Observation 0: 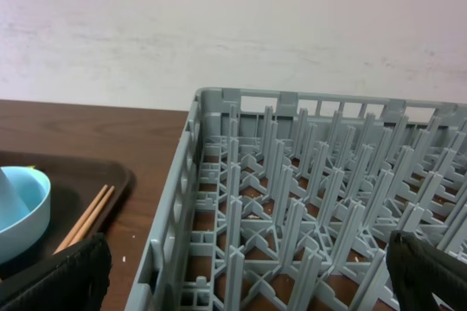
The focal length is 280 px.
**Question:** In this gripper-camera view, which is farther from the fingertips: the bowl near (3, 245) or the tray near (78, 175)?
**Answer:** tray

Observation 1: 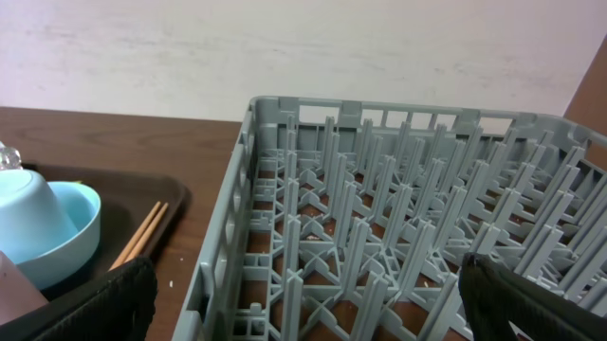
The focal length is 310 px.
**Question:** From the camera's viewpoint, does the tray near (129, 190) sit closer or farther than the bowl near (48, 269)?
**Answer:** farther

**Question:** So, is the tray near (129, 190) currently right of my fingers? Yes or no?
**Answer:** no

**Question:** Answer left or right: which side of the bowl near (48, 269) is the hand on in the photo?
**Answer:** right

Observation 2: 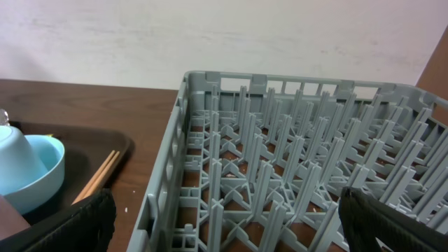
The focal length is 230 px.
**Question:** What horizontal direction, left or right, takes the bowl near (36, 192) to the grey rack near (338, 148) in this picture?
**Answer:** right

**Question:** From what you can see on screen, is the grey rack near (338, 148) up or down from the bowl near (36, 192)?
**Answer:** up

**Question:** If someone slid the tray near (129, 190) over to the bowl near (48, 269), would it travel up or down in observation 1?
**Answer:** down

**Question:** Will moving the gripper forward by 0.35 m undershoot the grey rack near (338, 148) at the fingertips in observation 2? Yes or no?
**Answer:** no

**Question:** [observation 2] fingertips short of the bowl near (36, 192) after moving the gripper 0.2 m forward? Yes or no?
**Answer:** no

